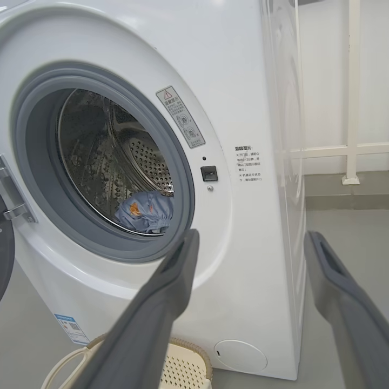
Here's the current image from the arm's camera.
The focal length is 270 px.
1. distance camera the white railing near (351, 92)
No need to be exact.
87cm
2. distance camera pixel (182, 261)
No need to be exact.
9cm
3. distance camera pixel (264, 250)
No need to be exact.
36cm
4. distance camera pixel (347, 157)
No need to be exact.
96cm
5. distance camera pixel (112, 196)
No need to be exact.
73cm
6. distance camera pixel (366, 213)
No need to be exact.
94cm
